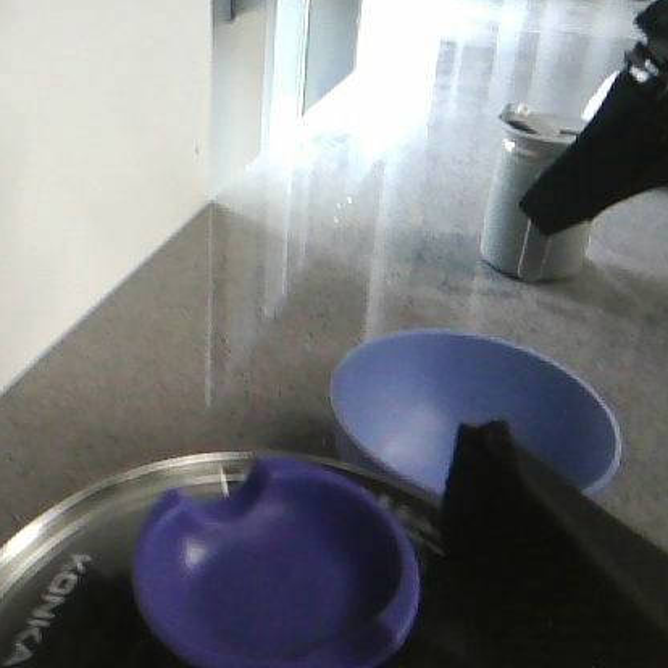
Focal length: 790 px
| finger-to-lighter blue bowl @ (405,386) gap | 0.383 m |
